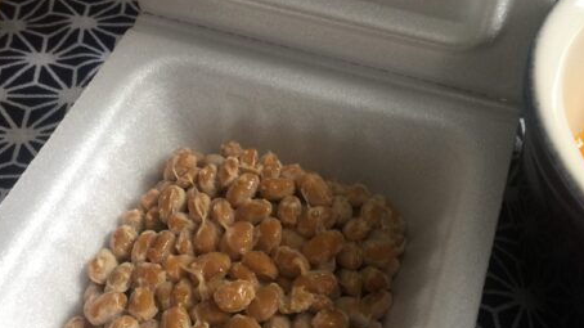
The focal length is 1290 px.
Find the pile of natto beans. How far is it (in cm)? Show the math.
Location: (243, 291)
Edge pixels: (63, 327), (392, 278)
Size in pixels = sqrt((392 - 63)^2 + (327 - 278)^2) = 333 px
Physical size: about 6.7 cm
Distance from the camera = focal length * physical size / size in pixels = 1290 * 6.7 / 333 = 26.0 cm
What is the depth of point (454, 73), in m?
0.282
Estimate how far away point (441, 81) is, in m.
0.285
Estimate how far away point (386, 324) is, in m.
0.266
